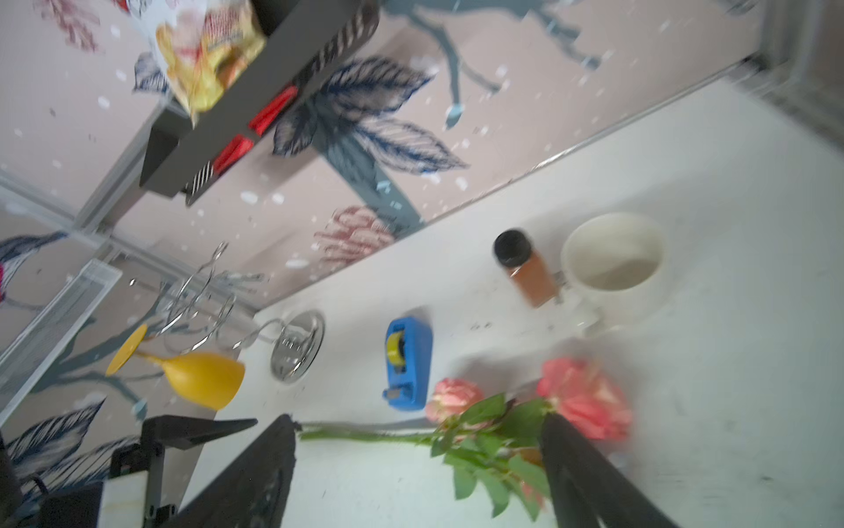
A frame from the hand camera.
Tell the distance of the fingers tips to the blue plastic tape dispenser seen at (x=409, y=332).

roughly 342 millimetres

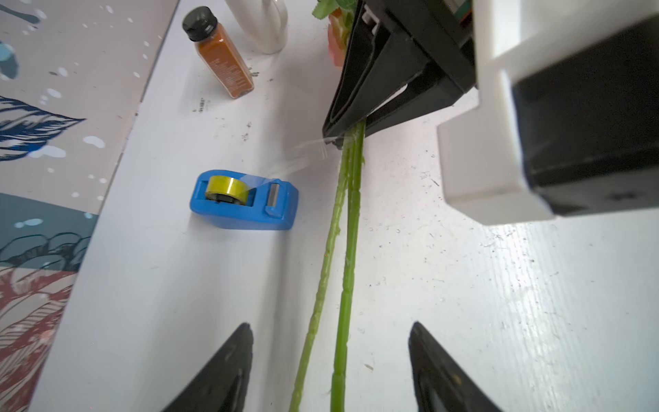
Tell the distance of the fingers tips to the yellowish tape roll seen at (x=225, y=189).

roughly 202 millimetres

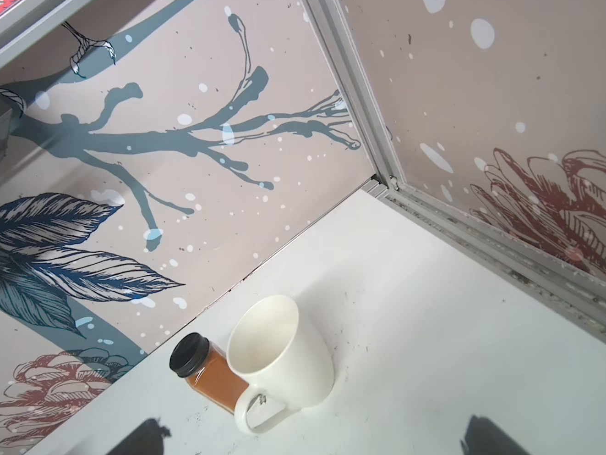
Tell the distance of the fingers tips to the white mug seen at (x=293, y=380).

roughly 196 millimetres

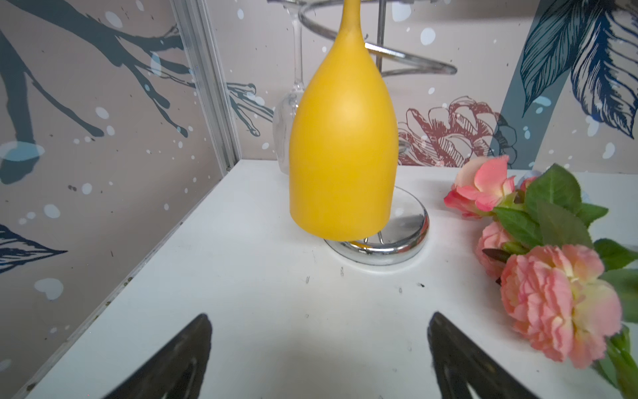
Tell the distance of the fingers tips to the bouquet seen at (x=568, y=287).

roughly 186 millimetres

